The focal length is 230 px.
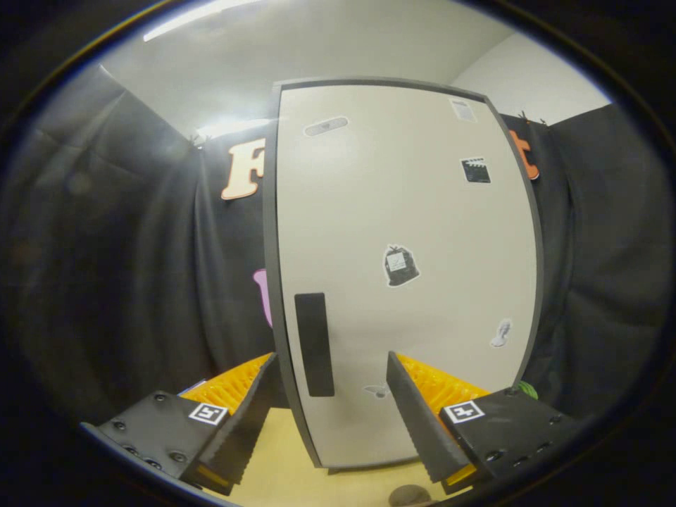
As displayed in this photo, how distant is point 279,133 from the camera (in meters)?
0.246

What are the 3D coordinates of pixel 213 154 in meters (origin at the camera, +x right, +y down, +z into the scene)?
(-0.575, -0.533, 0.867)

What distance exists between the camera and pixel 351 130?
0.245m

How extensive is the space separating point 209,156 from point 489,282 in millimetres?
1154

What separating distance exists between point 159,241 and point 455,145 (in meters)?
0.925

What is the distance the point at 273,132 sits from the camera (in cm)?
24.6

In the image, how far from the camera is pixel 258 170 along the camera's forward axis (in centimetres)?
81.0

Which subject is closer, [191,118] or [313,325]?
[313,325]

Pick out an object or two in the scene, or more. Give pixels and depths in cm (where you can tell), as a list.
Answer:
- pale yellow table (292, 464)
- shoe cabinet (404, 268): 23.7 cm
- black handle (313, 344): 23.3 cm

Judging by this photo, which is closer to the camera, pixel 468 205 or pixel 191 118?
pixel 468 205

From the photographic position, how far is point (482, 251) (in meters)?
0.237

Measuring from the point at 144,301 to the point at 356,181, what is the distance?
0.802 m

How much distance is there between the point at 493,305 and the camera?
9.21 inches

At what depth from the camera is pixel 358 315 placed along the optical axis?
0.235 meters

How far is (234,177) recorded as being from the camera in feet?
2.711

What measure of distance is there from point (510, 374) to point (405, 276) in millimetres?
264

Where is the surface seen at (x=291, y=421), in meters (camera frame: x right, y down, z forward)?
(-0.157, 0.631, 0.552)
